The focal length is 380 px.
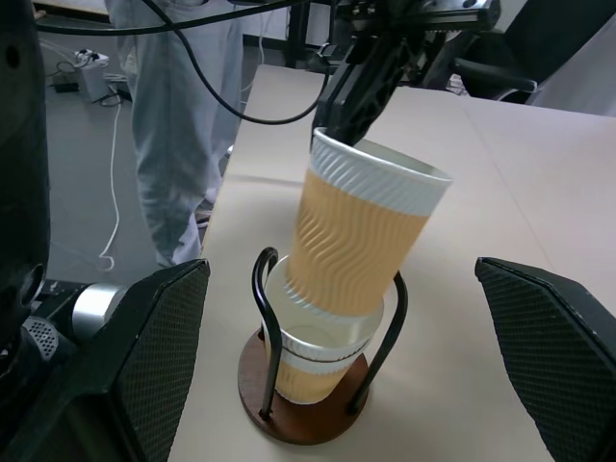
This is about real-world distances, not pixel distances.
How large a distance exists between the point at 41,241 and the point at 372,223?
0.829 ft

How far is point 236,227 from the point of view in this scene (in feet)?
1.362

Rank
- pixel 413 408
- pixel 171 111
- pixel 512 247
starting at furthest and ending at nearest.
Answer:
pixel 171 111 → pixel 512 247 → pixel 413 408

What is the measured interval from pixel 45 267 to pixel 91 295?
142 millimetres

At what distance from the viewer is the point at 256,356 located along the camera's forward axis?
1.013 ft

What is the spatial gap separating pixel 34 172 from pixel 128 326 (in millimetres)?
232

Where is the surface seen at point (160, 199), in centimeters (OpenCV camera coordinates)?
(-36.8, -8.2, 98.8)

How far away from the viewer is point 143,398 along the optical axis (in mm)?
64

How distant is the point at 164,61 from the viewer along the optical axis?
82.8 centimetres

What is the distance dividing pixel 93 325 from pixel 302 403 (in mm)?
271

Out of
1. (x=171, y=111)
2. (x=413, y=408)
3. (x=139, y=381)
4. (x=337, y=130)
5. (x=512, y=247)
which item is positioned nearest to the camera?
(x=139, y=381)

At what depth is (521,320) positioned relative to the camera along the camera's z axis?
0.273ft

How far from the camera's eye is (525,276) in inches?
3.27

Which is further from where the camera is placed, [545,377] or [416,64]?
[416,64]

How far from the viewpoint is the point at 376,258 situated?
0.586 feet

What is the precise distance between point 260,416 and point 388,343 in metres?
0.116

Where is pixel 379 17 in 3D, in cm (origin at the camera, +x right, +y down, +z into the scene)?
(4.0, -11.0, 19.5)

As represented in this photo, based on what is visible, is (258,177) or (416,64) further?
(258,177)

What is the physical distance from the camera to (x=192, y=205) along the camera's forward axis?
3.410 ft

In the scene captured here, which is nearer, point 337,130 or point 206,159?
point 337,130

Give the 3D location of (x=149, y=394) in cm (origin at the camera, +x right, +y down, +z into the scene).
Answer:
(-2.6, 2.8, 6.6)

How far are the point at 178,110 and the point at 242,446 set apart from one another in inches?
31.56

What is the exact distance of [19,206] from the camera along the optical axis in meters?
0.239
